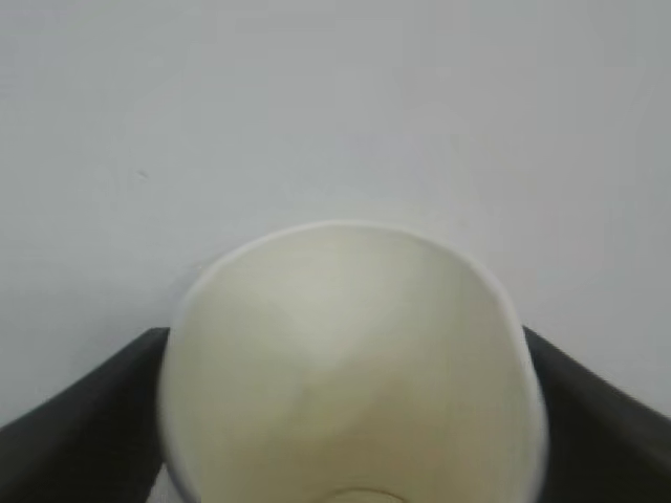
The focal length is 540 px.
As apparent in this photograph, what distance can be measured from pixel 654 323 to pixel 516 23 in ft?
0.382

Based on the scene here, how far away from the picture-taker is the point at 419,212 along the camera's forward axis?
201mm

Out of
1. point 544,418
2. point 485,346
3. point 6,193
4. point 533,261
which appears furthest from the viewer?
point 6,193

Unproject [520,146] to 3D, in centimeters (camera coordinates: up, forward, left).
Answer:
(3.1, 18.7, -6.2)

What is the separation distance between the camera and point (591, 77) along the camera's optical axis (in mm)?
176

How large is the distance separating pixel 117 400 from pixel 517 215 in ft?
0.489

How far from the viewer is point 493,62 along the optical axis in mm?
180

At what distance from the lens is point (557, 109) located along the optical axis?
18.1cm

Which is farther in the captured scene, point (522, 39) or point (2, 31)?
point (2, 31)

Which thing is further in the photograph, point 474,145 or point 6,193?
point 6,193

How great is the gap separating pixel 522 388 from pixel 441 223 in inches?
3.95

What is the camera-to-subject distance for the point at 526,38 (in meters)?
0.175

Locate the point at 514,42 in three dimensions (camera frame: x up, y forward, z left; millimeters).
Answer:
(63, 176, -56)

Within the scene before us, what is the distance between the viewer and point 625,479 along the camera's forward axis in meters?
0.073

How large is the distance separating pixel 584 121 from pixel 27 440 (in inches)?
6.92

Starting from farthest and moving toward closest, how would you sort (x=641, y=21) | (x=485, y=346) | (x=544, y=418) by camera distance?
(x=641, y=21) > (x=485, y=346) > (x=544, y=418)

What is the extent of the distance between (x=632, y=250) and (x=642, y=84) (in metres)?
0.056

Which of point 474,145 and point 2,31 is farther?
point 2,31

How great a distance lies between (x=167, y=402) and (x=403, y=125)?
0.124 meters

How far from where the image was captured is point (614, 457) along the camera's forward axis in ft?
0.247

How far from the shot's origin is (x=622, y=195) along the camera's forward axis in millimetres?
186

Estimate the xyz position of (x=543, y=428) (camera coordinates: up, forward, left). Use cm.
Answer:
(-3.5, 9.9, -3.7)

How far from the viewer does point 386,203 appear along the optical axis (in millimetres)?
202
